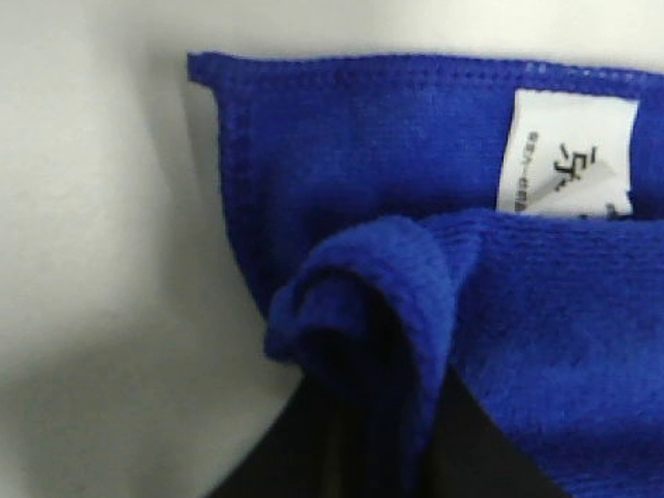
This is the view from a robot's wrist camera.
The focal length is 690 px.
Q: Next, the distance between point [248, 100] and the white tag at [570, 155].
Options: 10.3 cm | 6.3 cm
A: 6.3 cm
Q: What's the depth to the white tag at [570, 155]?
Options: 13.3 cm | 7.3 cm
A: 13.3 cm
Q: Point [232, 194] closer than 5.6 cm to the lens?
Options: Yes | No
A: No
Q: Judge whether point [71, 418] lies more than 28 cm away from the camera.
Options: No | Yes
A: No
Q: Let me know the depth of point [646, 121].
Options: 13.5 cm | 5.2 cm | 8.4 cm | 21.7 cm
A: 13.5 cm
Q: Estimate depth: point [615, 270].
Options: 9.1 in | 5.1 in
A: 5.1 in
